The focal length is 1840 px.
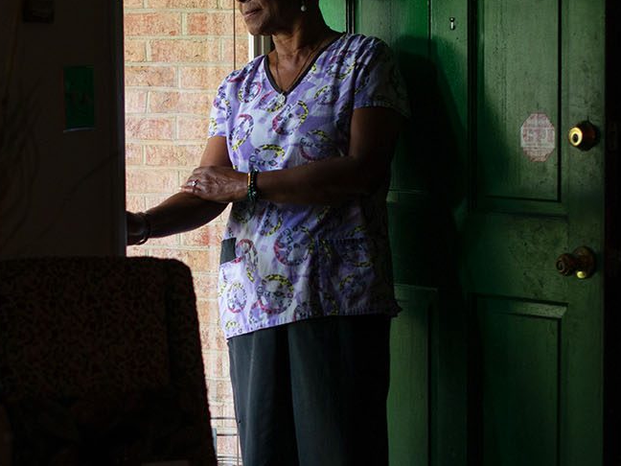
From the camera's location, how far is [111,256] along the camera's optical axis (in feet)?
12.2

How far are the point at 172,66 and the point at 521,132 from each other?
2.94ft

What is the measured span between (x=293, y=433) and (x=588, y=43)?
108 cm

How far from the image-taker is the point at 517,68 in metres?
4.17

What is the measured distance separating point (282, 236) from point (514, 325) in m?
0.59

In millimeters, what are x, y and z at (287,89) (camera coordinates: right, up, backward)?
(-54, 322, -4143)

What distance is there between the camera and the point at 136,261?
3.44m

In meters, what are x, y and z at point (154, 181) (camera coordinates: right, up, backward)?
(-0.38, 0.13, -4.51)

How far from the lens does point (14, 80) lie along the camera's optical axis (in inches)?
143

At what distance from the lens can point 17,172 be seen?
362 cm

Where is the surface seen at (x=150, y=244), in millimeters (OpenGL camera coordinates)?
(-400, -27, -4595)

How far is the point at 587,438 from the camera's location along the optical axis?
13.4ft

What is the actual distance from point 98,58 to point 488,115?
93 centimetres

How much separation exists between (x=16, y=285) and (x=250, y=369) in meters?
0.97

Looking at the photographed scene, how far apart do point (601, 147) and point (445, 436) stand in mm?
798

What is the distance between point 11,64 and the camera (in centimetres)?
314

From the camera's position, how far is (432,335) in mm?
4351

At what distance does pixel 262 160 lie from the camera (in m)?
4.10
